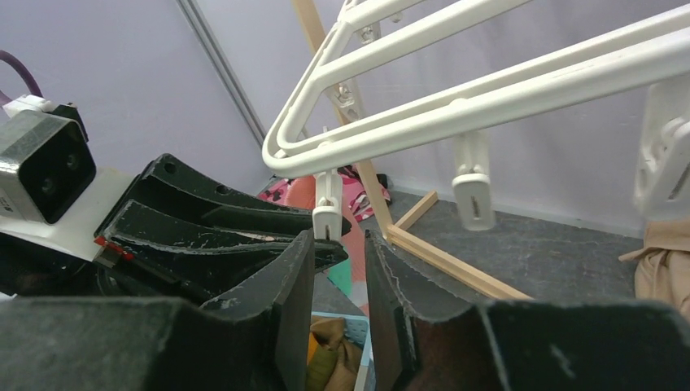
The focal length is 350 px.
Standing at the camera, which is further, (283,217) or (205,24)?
(205,24)

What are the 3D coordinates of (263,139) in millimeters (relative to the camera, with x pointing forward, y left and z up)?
(1022, 232, 165)

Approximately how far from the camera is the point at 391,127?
148 millimetres

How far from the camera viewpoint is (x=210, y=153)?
93.3 cm

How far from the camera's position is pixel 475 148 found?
0.138 metres

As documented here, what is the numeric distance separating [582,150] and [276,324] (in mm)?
592

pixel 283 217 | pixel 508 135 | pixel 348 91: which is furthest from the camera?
pixel 508 135

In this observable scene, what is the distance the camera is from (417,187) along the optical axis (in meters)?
0.771

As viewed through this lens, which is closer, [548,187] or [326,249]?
[326,249]

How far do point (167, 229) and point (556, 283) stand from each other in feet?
1.747

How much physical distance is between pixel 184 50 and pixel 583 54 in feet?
2.989

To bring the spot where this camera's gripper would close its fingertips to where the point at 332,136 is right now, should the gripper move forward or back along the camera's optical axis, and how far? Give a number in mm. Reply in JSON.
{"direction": "forward", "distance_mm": 22}

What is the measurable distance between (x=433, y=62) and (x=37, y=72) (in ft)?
2.358

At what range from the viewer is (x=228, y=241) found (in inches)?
7.63

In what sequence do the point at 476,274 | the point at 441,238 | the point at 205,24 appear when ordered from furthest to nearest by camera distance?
the point at 205,24
the point at 441,238
the point at 476,274

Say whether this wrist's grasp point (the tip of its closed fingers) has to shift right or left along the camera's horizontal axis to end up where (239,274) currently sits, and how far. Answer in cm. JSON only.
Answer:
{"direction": "left", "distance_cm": 6.0}

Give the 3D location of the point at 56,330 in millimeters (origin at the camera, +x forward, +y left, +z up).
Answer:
(32, 26, -12)

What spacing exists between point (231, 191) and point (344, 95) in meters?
0.130

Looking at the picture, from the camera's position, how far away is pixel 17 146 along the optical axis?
6.04 inches

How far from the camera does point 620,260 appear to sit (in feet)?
1.577

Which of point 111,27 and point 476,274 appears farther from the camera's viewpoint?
point 111,27

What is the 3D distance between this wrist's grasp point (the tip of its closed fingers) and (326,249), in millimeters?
50

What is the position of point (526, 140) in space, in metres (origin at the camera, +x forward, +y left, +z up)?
(0.560, -0.294, 0.090)

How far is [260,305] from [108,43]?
0.868m

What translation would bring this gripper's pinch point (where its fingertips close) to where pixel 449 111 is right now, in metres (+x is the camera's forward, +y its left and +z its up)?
(-0.018, -0.041, 0.049)

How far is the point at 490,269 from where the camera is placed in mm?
564

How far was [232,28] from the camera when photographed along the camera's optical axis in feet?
2.631
